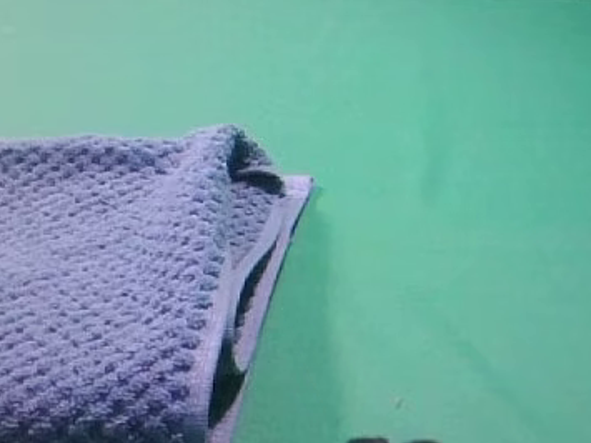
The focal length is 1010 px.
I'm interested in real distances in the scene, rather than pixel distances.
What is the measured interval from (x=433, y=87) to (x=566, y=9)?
0.498 ft

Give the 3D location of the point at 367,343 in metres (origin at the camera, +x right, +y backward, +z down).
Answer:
(0.027, -0.380, 0.046)

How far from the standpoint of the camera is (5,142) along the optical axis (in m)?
0.483

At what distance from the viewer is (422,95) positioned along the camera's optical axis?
1.844 ft

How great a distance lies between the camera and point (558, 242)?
0.435 meters

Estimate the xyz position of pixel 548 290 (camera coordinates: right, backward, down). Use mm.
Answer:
(103, -406, 28)

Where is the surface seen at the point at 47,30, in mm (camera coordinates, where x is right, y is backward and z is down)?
(-155, -670, -119)

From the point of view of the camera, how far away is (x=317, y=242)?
0.440 m

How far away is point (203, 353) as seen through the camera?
29.4 centimetres

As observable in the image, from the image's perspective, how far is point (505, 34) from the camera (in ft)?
2.079

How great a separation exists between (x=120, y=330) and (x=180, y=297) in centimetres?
2.3

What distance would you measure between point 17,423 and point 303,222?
0.200 metres

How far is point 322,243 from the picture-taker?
1.440 feet

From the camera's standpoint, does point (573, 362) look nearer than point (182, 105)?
Yes

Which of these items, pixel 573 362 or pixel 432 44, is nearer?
pixel 573 362

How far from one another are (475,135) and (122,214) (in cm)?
19.4

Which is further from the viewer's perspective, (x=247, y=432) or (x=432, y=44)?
(x=432, y=44)

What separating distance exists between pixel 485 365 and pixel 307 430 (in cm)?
7.4

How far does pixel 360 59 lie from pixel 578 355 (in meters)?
0.291

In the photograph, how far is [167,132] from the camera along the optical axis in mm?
541

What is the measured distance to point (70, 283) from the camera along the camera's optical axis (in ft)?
1.149
